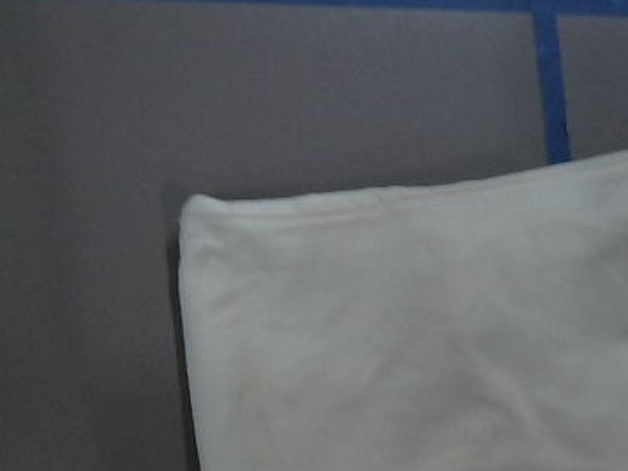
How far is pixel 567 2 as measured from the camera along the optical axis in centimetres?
31.8

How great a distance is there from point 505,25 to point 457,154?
55mm

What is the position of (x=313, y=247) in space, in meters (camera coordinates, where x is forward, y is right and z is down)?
(0.272, 0.000, 0.004)

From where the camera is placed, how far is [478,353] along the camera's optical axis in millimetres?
279

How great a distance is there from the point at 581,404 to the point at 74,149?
0.193 metres

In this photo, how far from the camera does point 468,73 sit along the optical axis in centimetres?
30.4

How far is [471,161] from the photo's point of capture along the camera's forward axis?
0.973 ft

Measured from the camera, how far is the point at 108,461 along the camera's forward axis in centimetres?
25.6

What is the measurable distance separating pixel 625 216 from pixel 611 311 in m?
0.036

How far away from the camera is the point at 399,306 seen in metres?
0.274

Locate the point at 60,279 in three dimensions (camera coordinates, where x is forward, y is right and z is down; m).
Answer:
(0.263, -0.079, 0.014)

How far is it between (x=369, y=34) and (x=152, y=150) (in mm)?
88

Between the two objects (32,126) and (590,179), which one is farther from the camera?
(590,179)

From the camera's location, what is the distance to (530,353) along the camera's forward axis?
0.931 ft

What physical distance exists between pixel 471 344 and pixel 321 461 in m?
0.065

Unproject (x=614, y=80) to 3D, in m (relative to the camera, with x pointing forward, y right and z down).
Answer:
(0.316, 0.116, -0.060)

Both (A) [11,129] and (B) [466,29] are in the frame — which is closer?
(A) [11,129]

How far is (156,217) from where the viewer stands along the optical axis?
27.2 cm

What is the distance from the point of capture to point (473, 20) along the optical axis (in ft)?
1.012

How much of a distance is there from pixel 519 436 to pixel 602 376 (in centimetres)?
4.0
